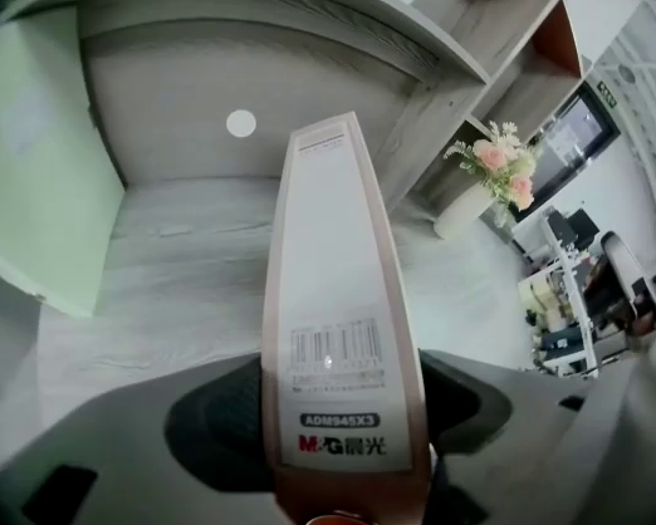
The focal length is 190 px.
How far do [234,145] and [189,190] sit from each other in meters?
0.121

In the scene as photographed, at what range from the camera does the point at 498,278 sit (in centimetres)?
50.0

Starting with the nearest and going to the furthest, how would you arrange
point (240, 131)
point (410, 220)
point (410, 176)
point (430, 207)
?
point (240, 131)
point (410, 176)
point (410, 220)
point (430, 207)

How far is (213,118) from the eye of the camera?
0.242m

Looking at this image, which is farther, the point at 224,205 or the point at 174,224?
the point at 224,205

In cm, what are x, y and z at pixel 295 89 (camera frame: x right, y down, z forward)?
(-5.6, -27.8, 24.0)

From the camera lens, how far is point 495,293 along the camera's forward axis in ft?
1.482

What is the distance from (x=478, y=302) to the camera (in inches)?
15.83

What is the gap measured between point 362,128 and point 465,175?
0.322 m

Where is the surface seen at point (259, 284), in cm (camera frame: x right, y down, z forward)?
(-10.1, 3.2, 27.1)

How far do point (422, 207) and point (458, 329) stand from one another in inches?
14.25

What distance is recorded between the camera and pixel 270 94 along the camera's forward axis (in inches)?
9.36

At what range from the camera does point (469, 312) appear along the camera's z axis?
0.374 m

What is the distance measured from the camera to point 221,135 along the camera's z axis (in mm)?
273

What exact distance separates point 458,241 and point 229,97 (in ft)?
2.131

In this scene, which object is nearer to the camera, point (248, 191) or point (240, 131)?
point (240, 131)

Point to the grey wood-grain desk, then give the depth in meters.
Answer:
[187,266], 0.248 meters

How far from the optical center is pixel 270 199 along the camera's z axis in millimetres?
357
